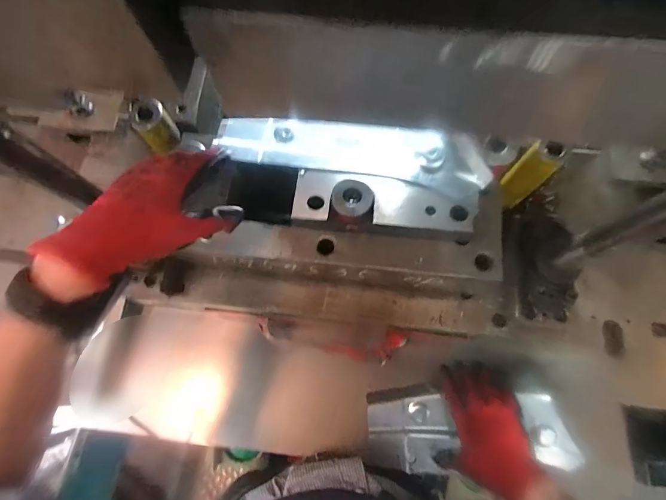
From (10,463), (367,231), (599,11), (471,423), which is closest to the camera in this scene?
(599,11)

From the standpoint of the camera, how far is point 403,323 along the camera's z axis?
0.509 metres

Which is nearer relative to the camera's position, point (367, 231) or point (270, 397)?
point (367, 231)

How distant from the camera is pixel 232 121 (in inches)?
18.49

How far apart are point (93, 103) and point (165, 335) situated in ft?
1.552

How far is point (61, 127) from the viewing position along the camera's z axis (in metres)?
0.719

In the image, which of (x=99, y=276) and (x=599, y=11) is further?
(x=99, y=276)

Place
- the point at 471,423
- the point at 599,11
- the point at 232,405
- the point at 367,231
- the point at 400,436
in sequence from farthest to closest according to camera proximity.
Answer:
1. the point at 232,405
2. the point at 400,436
3. the point at 471,423
4. the point at 367,231
5. the point at 599,11

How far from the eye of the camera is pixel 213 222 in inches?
13.89

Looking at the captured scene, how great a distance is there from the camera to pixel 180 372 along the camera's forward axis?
65.1 centimetres

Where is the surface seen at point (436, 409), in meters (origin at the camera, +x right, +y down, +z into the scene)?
(0.162, 0.248, 0.571)

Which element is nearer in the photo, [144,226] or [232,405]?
[144,226]

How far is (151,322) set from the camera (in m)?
0.650

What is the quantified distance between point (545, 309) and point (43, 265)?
0.527 meters

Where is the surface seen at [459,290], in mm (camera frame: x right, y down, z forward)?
(179, 57, 518)

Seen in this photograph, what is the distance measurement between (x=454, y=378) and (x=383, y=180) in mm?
321

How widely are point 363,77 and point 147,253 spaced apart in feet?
0.786

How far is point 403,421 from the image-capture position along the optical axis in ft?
1.837

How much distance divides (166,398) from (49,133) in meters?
0.578

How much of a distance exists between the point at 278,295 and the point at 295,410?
302 mm

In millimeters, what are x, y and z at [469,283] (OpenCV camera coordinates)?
(190, 47, 512)

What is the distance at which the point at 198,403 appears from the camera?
2.116 feet

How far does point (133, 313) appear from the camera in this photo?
63.7 centimetres
